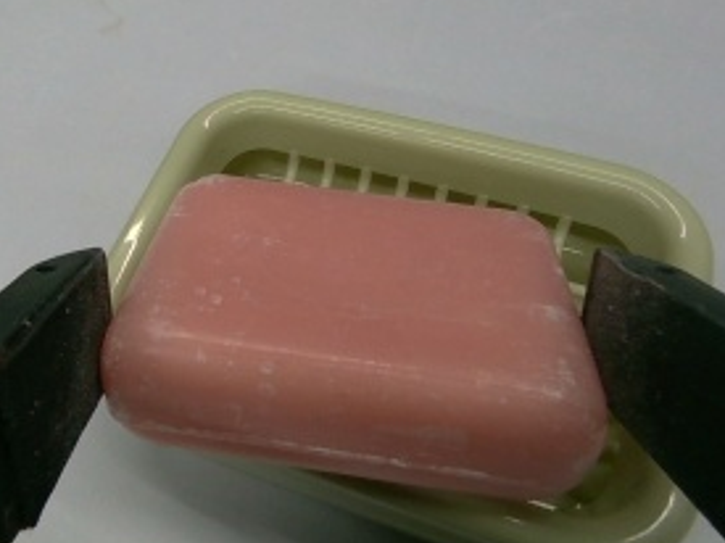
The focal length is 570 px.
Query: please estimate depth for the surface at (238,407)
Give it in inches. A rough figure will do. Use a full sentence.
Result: From where the picture was taken, the surface at (238,407) is about 3 inches away.
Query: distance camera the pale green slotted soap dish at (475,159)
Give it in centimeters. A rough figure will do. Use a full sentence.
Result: The depth of the pale green slotted soap dish at (475,159) is 14 centimeters.
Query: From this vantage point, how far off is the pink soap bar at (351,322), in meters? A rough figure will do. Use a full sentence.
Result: The depth of the pink soap bar at (351,322) is 0.08 meters.
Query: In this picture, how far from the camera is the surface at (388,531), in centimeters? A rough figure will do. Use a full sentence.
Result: Along the camera's viewing axis, the surface at (388,531) is 13 centimeters out.
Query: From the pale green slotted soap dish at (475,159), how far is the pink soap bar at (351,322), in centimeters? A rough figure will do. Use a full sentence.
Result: Between the pale green slotted soap dish at (475,159) and the pink soap bar at (351,322), the distance is 7 centimeters.
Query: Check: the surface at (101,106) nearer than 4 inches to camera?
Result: no
